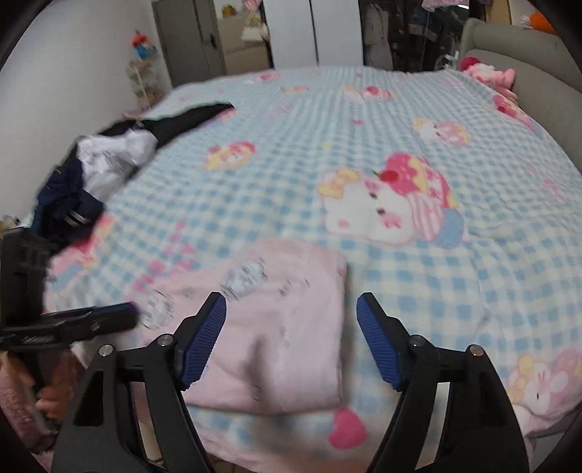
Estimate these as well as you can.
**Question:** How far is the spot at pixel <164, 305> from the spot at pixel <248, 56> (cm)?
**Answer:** 227.9 centimeters

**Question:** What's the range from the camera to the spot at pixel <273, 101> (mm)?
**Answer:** 670 millimeters

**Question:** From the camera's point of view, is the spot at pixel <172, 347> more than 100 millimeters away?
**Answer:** no

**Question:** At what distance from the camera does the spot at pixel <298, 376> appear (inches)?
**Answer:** 4.8 inches

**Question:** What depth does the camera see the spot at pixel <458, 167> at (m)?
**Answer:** 0.314 meters

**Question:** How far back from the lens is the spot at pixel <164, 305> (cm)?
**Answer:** 19.1 centimeters

